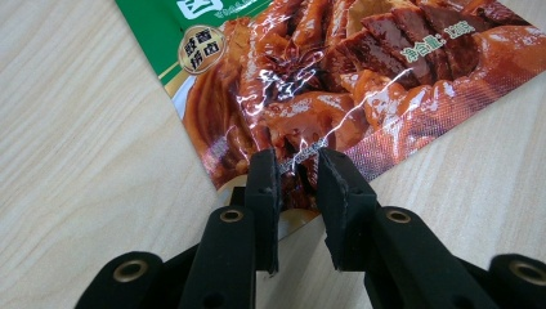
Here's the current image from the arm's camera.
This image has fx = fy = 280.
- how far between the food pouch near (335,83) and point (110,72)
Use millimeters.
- 111 millimeters
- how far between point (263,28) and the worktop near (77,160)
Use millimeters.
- 103 millimeters
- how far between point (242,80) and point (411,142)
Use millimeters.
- 76 millimeters
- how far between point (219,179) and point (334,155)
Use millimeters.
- 49 millimeters
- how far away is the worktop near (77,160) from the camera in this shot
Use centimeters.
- 12.3 centimeters
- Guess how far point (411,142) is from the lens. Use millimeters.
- 116 millimeters
